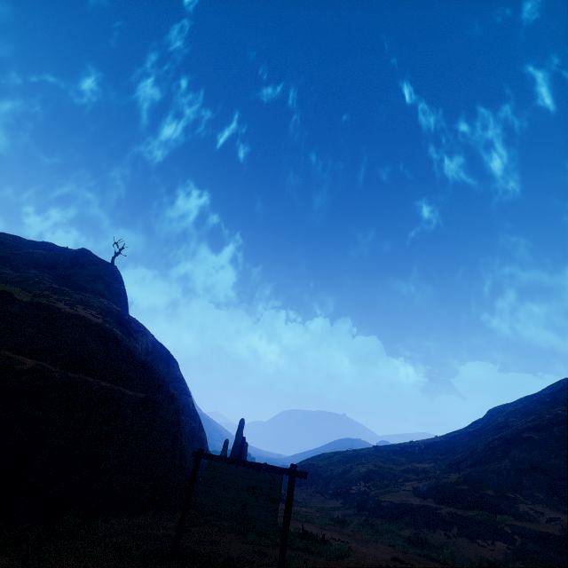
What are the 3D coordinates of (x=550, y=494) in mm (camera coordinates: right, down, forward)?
(16125, 12745, 17172)

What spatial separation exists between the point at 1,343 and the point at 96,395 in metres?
4.02

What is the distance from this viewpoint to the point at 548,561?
39.2ft

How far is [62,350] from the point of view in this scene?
11.9m

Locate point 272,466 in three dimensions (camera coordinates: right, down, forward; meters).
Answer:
(-0.30, 4.55, 7.08)

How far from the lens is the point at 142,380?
45.9 ft

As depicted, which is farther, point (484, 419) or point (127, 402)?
point (484, 419)

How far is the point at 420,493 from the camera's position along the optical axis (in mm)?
21734

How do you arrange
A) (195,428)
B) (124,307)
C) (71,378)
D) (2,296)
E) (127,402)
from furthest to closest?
1. (124,307)
2. (195,428)
3. (2,296)
4. (127,402)
5. (71,378)

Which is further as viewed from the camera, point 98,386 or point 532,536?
point 532,536

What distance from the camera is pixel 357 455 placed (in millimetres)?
40375

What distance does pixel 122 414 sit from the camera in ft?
34.8

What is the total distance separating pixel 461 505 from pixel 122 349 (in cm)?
2285

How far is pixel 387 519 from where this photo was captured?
18891mm

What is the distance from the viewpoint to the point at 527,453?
20609 mm

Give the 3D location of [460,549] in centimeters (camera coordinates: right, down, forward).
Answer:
(839, 1266, 1353)

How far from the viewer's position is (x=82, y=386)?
9.81 m

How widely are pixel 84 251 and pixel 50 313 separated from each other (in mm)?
27834

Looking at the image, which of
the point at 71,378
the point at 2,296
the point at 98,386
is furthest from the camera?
the point at 2,296

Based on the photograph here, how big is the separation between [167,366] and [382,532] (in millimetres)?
25130

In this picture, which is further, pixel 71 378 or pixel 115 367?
pixel 115 367

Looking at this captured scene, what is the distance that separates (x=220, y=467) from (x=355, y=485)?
26588mm

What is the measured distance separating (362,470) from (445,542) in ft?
57.2
